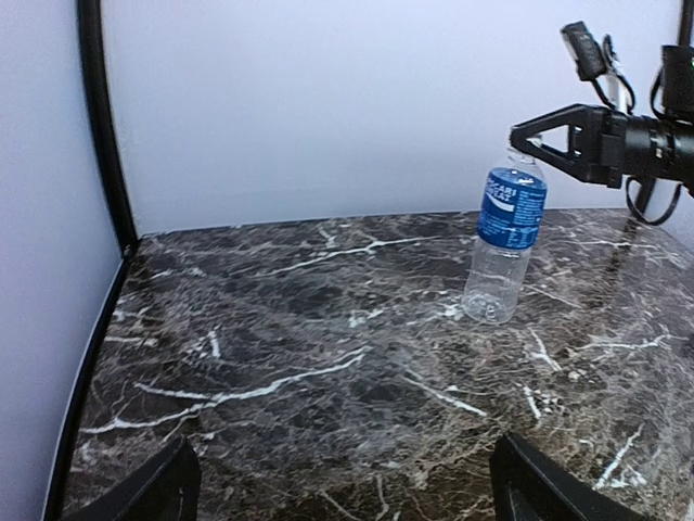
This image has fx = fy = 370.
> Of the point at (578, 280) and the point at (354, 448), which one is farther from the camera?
the point at (578, 280)
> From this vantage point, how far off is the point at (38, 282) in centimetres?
approx. 29.3 centimetres
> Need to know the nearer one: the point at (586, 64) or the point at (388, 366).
the point at (586, 64)
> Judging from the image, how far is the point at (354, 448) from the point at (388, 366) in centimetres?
approx. 9.6 centimetres
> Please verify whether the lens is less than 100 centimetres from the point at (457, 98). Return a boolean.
true
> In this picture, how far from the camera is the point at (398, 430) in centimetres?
approx. 28.6 centimetres
